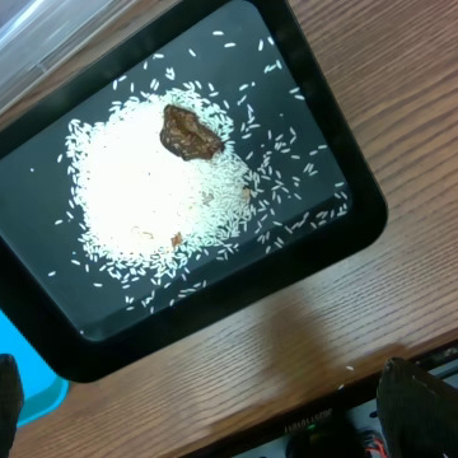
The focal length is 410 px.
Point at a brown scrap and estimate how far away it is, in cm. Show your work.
Location: (188, 139)
Edge pixels: (164, 116), (209, 158)
Apparent size = √((209 - 164)² + (158 - 116)²) = 62 px
Real size ≈ 4.2 cm
Distance from the camera = focal length × real size / apparent size = 410 × 4.2 / 62 = 27.8 cm
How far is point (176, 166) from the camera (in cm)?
29.6
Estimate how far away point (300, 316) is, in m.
0.34
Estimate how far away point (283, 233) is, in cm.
31.0
